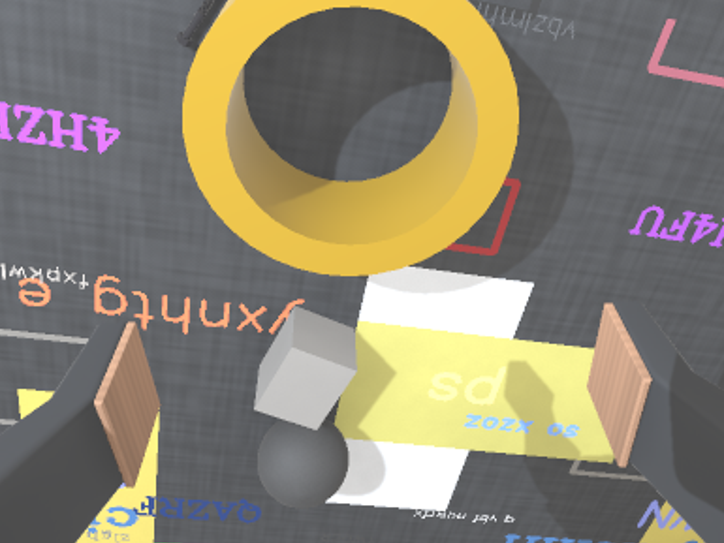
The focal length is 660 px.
<question>Tell me if the block seen at column 305, row 369 is nearer to the camera than 10 cm. (yes/no)</question>
<answer>no</answer>
<question>Tell me if the ball seen at column 303, row 463 is nearer to the camera than 66 cm. (yes/no)</question>
<answer>yes</answer>
<question>Tell me if the bolt seen at column 202, row 12 is nearer to the camera than 50 cm. (yes/no)</question>
<answer>yes</answer>
<question>Tell me if point column 409, row 342 is nearer to the camera than 14 cm. (yes/no)</question>
<answer>no</answer>
<question>Tell me if point column 181, row 29 is nearer to the camera than 9.7 cm. (yes/no)</question>
<answer>no</answer>
<question>Tell me if point column 286, row 500 is nearer to the camera than 40 cm. (yes/no)</question>
<answer>yes</answer>
